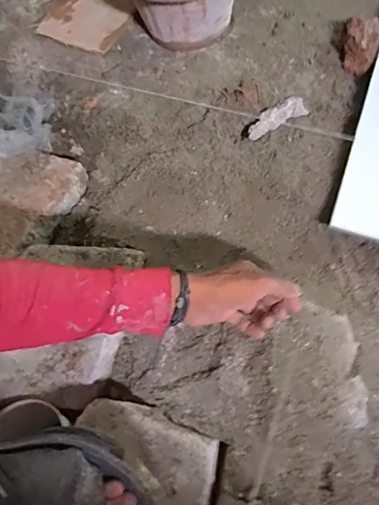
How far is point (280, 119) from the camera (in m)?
0.678
